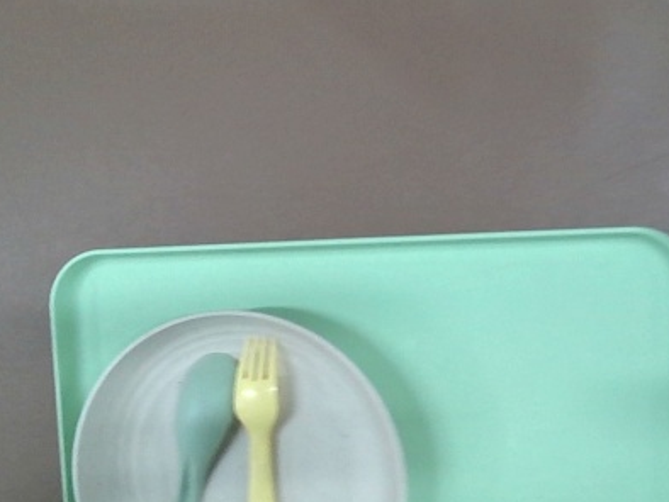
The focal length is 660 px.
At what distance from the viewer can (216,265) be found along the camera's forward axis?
1.333 feet

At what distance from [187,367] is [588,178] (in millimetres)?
257

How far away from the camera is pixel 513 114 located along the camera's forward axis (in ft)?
1.219

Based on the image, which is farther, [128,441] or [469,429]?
[128,441]

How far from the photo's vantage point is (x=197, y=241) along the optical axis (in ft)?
1.354

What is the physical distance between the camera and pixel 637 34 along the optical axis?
14.04 inches

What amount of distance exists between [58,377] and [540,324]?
11.74 inches

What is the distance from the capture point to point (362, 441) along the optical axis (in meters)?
0.379

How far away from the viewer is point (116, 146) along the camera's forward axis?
1.392ft

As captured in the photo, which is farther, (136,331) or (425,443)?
(136,331)

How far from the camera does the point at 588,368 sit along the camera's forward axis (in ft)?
1.173

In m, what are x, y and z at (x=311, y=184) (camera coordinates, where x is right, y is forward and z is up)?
(-0.013, 0.397, 0.039)

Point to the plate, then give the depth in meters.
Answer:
(337,479), 0.380 meters

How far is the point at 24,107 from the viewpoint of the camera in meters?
0.438

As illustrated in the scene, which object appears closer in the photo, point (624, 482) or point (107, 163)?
point (624, 482)

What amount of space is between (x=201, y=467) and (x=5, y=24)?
0.991 feet

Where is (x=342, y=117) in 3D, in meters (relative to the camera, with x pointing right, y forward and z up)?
(0.005, 0.393, 0.078)

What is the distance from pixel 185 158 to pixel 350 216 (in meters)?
0.108
